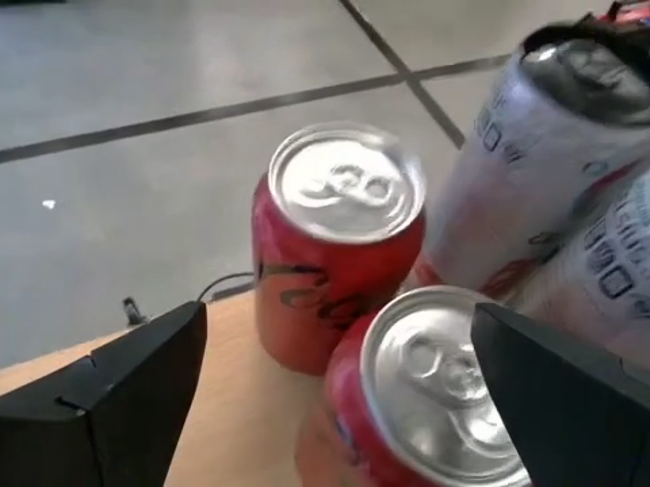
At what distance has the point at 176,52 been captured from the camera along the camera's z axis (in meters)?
2.031

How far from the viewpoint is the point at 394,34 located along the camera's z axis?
7.683ft

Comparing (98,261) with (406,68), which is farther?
(406,68)

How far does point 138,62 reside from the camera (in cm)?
195.2

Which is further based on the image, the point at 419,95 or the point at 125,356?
the point at 419,95

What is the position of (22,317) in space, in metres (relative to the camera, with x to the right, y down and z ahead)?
(-0.879, 0.214, 1.221)

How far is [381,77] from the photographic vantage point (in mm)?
2108

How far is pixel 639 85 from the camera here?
150 mm

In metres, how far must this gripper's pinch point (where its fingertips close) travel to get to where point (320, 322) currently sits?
0.063

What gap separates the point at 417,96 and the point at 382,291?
2065mm

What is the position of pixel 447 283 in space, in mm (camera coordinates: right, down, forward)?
(60, 20, 220)

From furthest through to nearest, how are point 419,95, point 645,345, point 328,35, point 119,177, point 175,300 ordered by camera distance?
point 328,35 > point 419,95 > point 119,177 > point 175,300 > point 645,345

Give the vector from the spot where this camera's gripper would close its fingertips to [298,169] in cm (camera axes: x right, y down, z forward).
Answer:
(-1.4, -4.6, 4.3)

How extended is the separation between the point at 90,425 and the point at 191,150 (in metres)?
1.739

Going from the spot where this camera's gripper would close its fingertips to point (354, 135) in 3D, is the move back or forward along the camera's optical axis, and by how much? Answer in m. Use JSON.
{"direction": "forward", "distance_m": 0.054}

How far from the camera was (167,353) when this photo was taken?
0.081 m

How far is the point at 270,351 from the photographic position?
0.228m

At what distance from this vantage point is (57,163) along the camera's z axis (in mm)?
1564

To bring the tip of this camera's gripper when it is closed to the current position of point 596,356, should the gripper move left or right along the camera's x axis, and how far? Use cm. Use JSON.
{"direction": "right", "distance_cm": 4.2}

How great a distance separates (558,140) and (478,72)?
7.728 ft

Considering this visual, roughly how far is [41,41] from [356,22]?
1557 mm

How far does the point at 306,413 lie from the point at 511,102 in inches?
6.64

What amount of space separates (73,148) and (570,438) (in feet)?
6.148

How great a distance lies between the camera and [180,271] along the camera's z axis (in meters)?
1.377

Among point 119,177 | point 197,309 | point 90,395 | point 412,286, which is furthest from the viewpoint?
point 119,177

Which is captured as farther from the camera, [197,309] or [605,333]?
[605,333]

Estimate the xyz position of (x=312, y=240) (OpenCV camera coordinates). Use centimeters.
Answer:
(-0.4, -0.1, 14.0)
